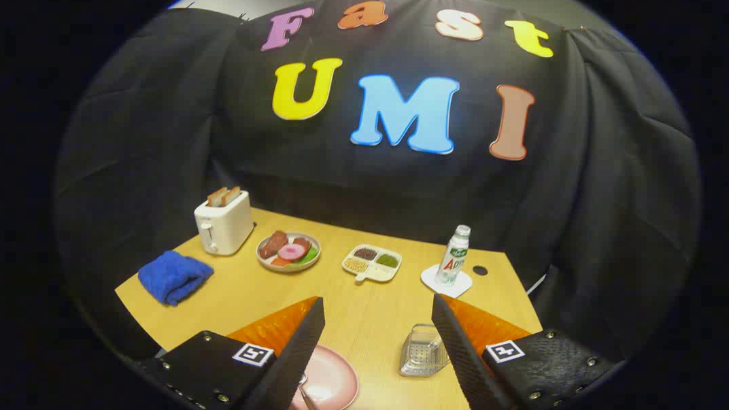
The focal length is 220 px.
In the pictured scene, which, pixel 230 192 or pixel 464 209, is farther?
pixel 464 209

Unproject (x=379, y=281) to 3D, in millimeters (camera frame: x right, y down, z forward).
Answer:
(37, 236, 569)

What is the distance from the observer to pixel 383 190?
2.715ft

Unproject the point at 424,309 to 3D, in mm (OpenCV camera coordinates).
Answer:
(139, 285, 460)

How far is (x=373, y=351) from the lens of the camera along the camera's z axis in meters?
0.338

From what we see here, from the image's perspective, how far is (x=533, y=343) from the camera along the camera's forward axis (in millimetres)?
53

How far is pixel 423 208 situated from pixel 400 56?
685mm

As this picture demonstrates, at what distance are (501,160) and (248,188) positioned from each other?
1.127 meters

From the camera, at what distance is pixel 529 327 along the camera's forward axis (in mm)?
349

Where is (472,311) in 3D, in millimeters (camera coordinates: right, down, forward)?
(61, 71, 104)

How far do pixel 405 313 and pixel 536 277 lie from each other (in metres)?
0.709

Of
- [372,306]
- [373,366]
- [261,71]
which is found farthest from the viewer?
[261,71]

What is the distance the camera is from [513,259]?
2.419ft

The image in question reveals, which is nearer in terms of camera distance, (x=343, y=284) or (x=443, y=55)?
(x=343, y=284)

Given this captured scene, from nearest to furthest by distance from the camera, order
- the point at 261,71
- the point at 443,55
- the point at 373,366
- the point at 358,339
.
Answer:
the point at 373,366, the point at 358,339, the point at 443,55, the point at 261,71

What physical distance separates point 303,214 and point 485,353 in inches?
37.42

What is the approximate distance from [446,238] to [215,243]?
809 millimetres

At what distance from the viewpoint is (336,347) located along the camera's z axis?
34.3 centimetres

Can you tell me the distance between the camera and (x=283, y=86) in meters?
0.806

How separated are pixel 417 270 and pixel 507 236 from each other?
0.420 meters

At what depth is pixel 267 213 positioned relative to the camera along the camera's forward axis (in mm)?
964

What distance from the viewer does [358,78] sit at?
2.400ft

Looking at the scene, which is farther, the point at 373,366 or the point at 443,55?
the point at 443,55
